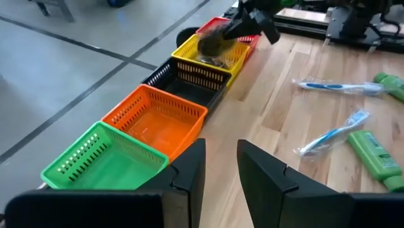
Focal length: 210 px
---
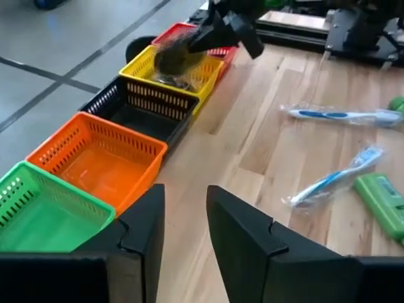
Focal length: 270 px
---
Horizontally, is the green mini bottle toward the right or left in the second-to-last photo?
right

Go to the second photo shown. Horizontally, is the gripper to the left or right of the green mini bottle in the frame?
left

